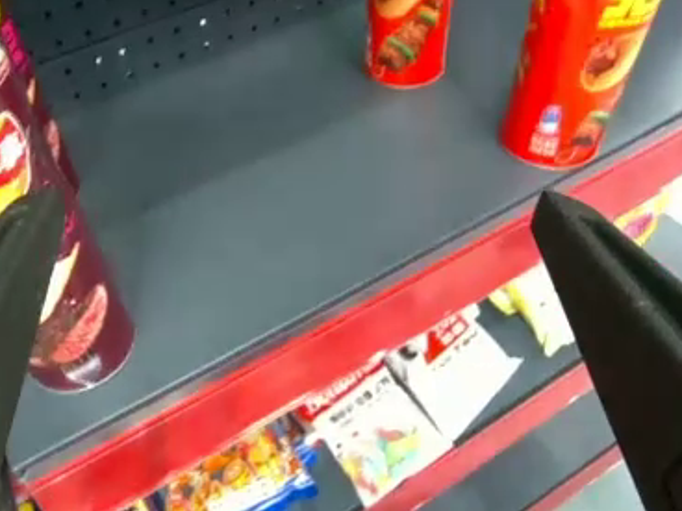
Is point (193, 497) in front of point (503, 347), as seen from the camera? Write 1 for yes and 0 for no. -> 1
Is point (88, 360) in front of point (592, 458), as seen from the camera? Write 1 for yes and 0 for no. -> 1
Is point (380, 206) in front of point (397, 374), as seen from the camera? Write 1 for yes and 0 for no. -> 1
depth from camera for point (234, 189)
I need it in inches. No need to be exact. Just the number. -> 17
